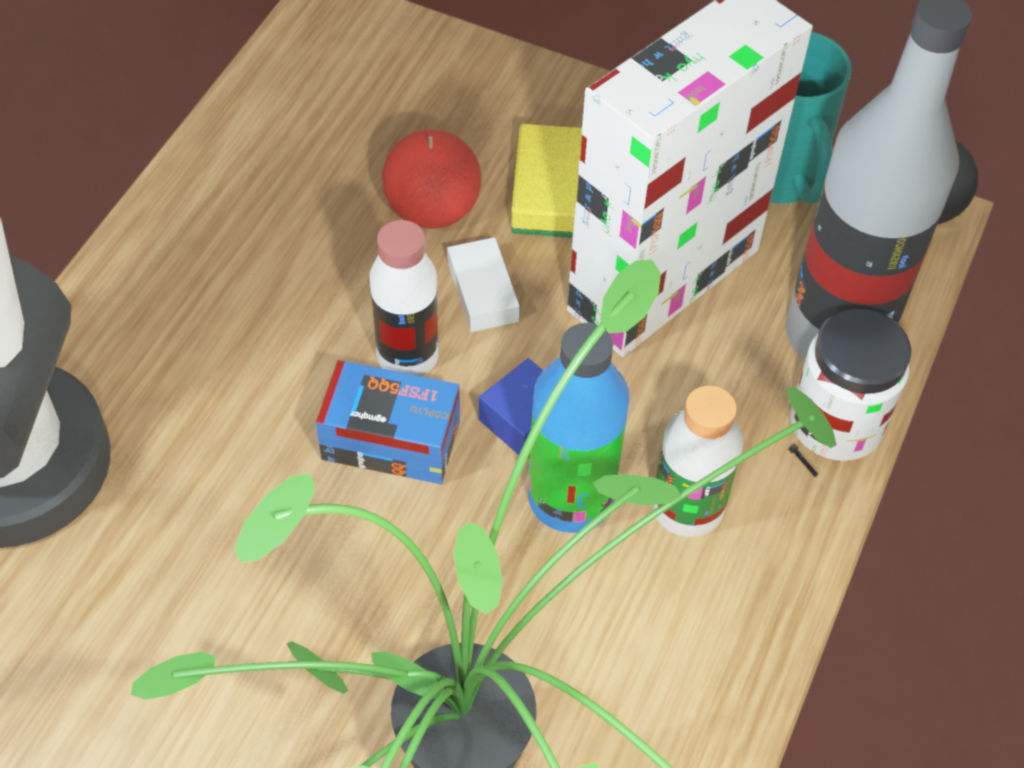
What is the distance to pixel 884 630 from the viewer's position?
2.000 metres

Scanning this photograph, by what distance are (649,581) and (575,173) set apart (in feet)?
1.072

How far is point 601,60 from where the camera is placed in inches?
100.98

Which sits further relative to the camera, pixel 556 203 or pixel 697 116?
pixel 556 203

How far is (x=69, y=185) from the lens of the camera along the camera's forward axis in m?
2.389

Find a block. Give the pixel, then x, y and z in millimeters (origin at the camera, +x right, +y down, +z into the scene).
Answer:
(483, 285), at (-20, -70, 1105)

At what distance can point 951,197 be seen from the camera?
3.683ft

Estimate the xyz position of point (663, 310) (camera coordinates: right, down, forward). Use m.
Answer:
(0.107, -0.052, 1.093)

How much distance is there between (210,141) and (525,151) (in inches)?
9.69

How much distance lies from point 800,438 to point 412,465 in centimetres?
26.3

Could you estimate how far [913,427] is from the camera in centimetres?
217.5

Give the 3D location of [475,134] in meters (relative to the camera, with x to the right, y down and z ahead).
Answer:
(-0.028, -0.195, 1.211)

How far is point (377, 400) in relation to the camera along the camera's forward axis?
3.323ft

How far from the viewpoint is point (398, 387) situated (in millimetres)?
1019

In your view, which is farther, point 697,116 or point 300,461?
point 300,461

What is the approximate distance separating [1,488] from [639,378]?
431mm

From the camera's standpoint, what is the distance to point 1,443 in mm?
903

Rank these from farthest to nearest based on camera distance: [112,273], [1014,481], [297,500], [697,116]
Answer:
[1014,481] > [112,273] > [697,116] > [297,500]
